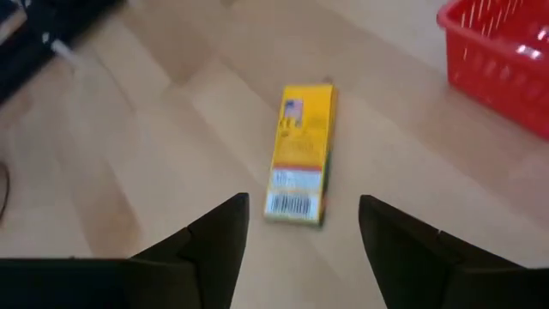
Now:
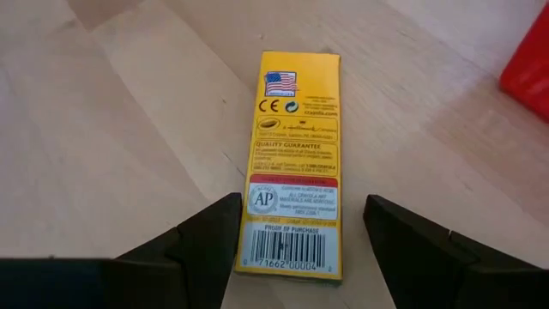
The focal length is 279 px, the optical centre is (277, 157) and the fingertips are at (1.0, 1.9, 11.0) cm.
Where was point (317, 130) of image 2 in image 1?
[313, 138]
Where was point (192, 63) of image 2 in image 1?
[241, 99]
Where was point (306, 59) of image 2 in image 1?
[311, 91]
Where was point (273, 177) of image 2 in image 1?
[285, 166]
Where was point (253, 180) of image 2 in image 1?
[274, 168]
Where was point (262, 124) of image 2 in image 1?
[281, 135]
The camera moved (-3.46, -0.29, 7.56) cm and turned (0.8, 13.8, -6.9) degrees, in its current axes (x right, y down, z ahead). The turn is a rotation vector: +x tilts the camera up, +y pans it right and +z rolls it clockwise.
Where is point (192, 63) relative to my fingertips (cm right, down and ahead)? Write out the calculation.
In image 1: (241, 99)
Lens distortion: small
With the camera's turn undone = (241, 99) rotated by (-0.8, -13.8, 6.9) degrees = (177, 91)
Parallax in y = 91 − 63 = 28 px
Pixels from centre = 91 − 157 = -66 px
Depth = (focal length × move down − pixels from centre × move ahead) / parallax = (279 × (-0.29) − (-66) × 7.56) / 28 = (-80.91 − (-498.96)) / 28 = 418.05 / 28 = 14.9 cm
Right of the camera = (x − centre x) × depth / focal length = (192 − 277) × 14.9 / 279 = -4.5 cm
Down from the camera = (y − centre y) × depth / focal length = (63 − 157) × 14.9 / 279 = -5.0 cm
From the fingertips = (right, down, depth) − fingertips = (-4.5, -5.0, 14.9) − (1.0, 1.9, 11.0) = (-5.5, -6.9, 3.9) cm
Between the fingers? no
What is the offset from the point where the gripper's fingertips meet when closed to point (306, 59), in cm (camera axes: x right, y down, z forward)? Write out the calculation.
In image 1: (311, 91)
Lens distortion: small
With the camera's turn undone = (311, 91) rotated by (-0.8, -13.8, 6.9) degrees = (251, 96)
Parallax in x = 251 − 306 = -55 px
Pixels from centre = 251 − 277 = -26 px
Depth = (focal length × move right − pixels from centre × move ahead) / parallax = (279 × (-3.46) − (-26) × 7.56) / (-55) = (-965.34 − (-196.56)) / (-55) = -768.78 / (-55) = 14.0 cm
Right of the camera = (x − centre x) × depth / focal length = (306 − 277) × 14.0 / 279 = 1.5 cm
Down from the camera = (y − centre y) × depth / focal length = (59 − 157) × 14.0 / 279 = -4.9 cm
From the fingertips = (right, down, depth) − fingertips = (1.5, -4.9, 14.0) − (1.0, 1.9, 11.0) = (0.5, -6.8, 3.0) cm
Between the fingers? no
